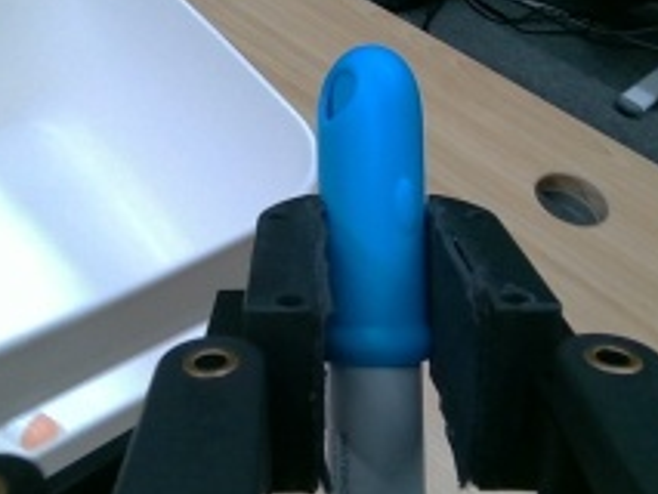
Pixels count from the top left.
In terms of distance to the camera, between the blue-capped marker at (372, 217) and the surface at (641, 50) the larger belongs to the surface at (641, 50).
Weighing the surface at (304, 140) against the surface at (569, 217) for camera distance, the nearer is the surface at (304, 140).
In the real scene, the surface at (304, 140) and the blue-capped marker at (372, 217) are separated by 13.1 centimetres, point to point.
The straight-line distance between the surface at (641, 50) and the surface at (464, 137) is 162.6 centimetres.
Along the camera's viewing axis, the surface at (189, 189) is 33.4 centimetres out.
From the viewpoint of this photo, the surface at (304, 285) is 7.6 centimetres away.
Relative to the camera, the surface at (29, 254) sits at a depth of 34.2 centimetres.
